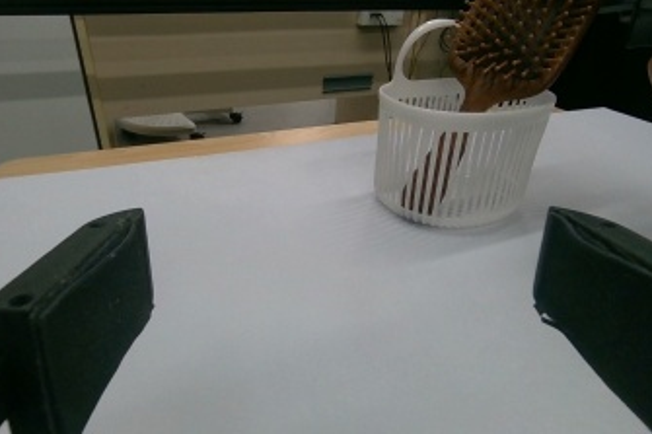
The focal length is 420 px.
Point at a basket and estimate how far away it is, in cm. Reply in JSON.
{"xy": [454, 156], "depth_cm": 29.6}
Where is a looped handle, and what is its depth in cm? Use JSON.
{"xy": [434, 24], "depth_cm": 33.6}
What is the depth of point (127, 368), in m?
0.210
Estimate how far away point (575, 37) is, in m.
0.292
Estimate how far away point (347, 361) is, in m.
0.218
